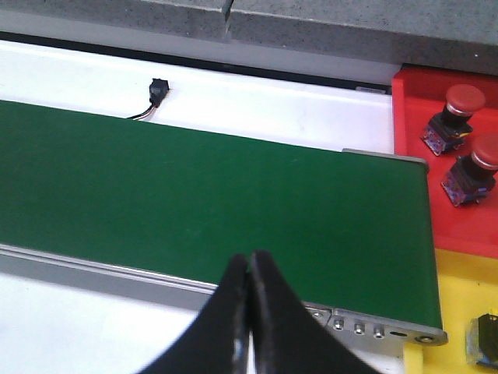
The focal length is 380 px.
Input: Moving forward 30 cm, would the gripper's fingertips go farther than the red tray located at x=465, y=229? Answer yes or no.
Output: Yes
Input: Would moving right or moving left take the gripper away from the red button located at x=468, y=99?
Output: Left
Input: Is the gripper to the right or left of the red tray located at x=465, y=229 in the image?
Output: Left
